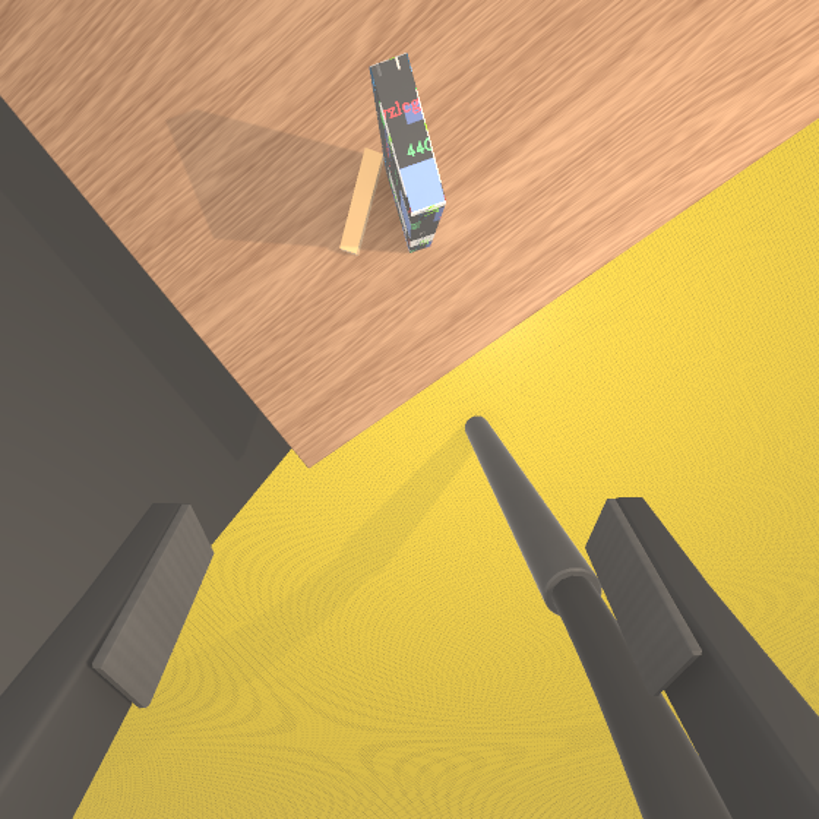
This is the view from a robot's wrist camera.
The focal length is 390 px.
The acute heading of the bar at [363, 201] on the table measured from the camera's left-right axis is 72°.
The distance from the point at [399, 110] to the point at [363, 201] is 202 mm.
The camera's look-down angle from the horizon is 76°.
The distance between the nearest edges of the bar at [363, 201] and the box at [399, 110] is 6 mm.
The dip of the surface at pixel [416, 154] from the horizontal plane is 0°.
